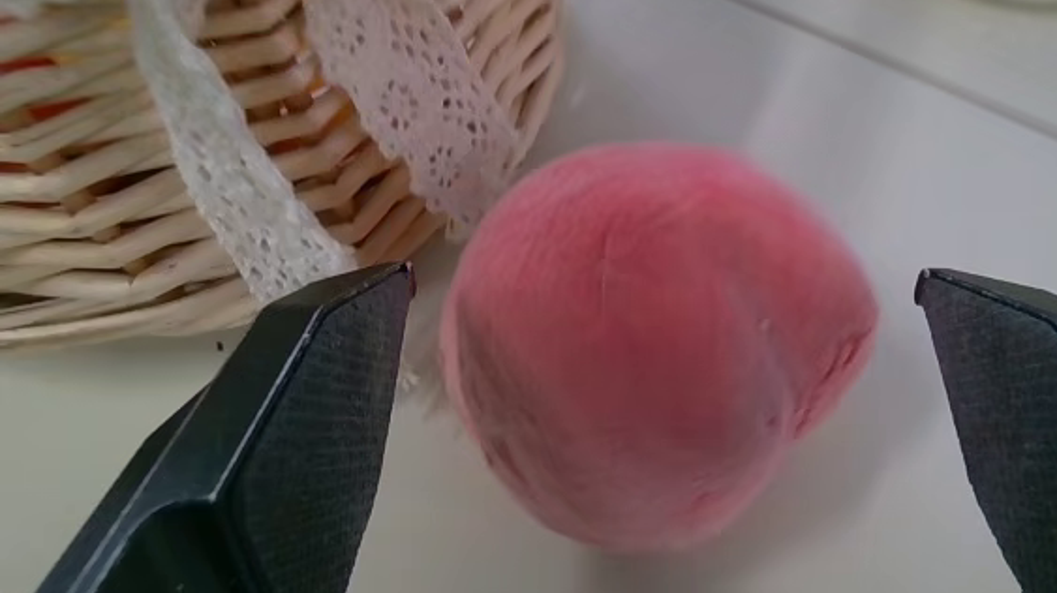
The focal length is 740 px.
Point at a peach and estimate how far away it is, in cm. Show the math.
Pixel: (650, 363)
Edge pixels: (506, 486), (775, 181)
Span in pixels = √((775 − 506)² + (486 − 181)²) = 407 px
Real span ≈ 6.6 cm
Depth = focal length × real span / span in pixels = 740 × 6.6 / 407 = 12.0 cm
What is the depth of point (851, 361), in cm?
13.2
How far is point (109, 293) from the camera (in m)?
0.13
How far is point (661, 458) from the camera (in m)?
0.11
